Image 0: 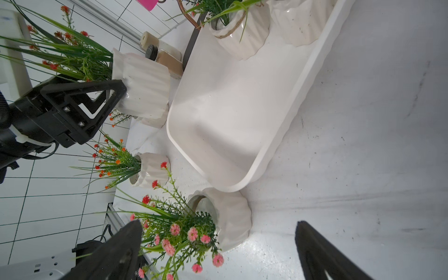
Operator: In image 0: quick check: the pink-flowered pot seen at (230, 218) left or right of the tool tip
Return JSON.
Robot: {"result": "right"}
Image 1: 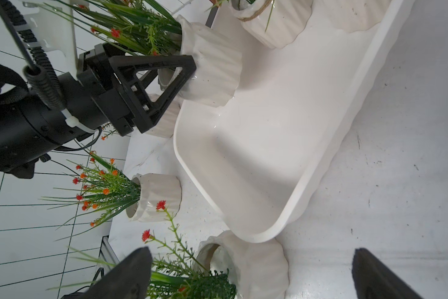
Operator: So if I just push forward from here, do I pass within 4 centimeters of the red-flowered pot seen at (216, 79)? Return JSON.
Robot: {"result": false}
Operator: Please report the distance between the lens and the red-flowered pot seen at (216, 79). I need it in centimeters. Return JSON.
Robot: {"result_cm": 25.1}
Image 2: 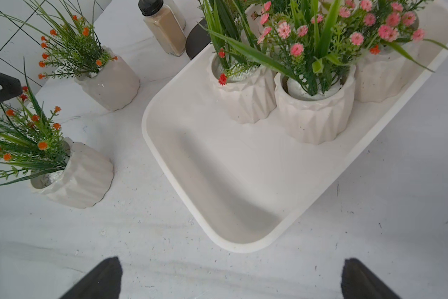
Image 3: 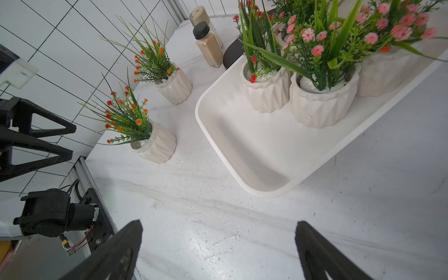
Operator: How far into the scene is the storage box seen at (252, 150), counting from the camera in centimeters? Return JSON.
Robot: {"result_cm": 32.3}
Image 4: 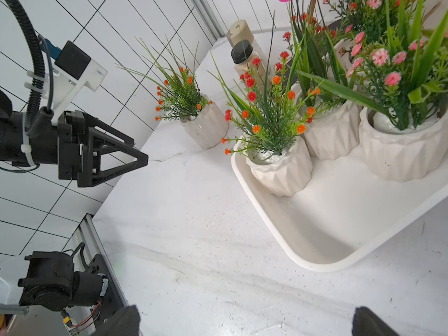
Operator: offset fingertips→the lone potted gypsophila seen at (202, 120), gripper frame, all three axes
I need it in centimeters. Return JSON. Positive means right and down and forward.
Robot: {"right_cm": -9.3, "down_cm": -1.2, "forward_cm": 41.3}
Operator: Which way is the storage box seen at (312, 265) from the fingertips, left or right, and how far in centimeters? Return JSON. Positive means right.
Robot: {"right_cm": 6.8}
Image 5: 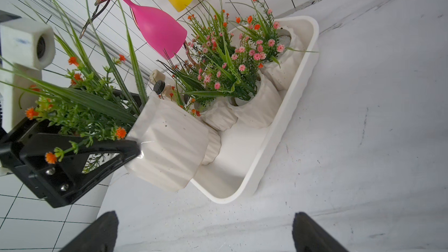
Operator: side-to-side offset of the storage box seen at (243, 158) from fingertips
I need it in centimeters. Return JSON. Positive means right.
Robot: {"right_cm": 7.9}
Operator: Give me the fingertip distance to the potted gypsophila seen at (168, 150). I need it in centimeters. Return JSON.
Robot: {"result_cm": 10.2}
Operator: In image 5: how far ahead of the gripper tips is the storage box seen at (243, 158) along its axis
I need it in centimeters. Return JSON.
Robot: {"result_cm": 24.3}
